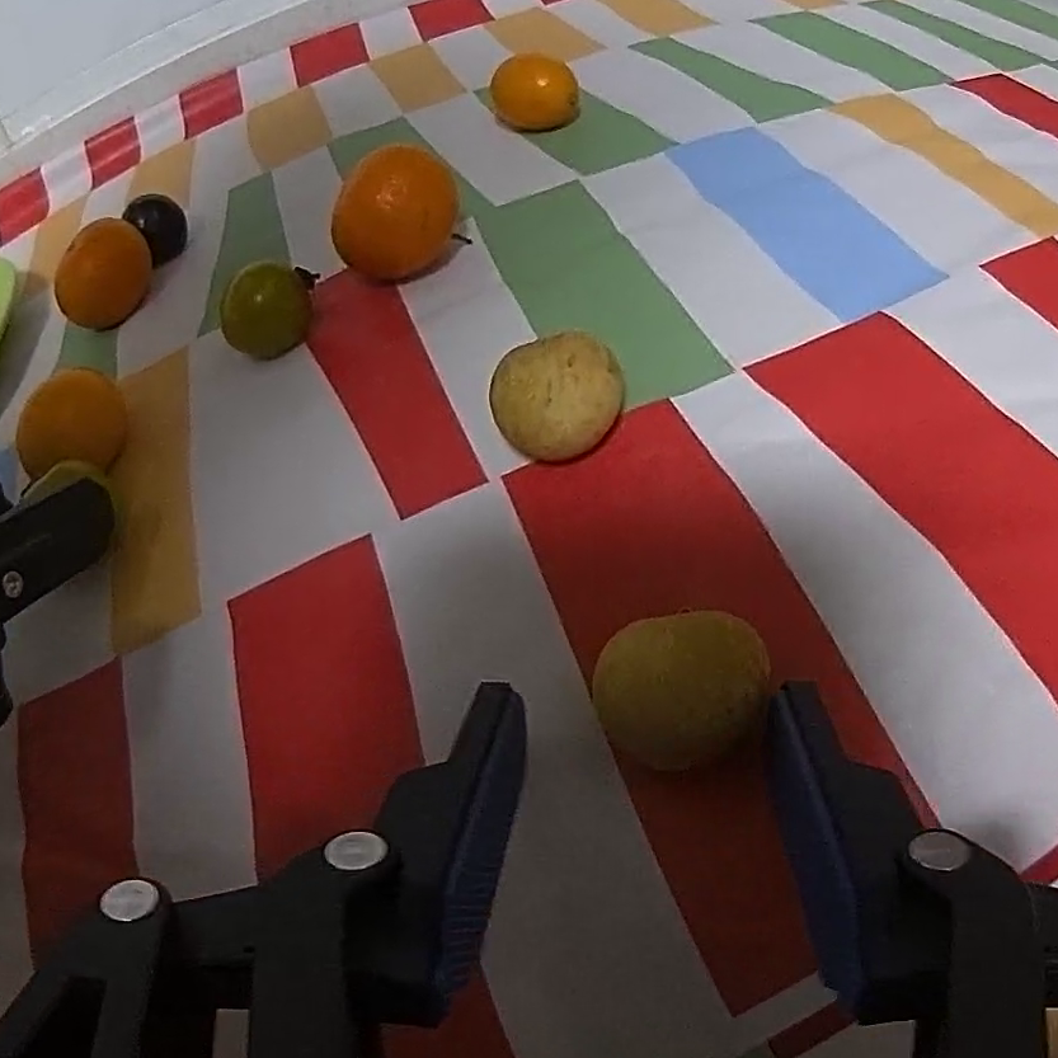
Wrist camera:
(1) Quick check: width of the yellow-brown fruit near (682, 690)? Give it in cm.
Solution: 2.8 cm
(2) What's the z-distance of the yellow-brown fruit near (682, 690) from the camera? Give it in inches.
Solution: 4.5 in
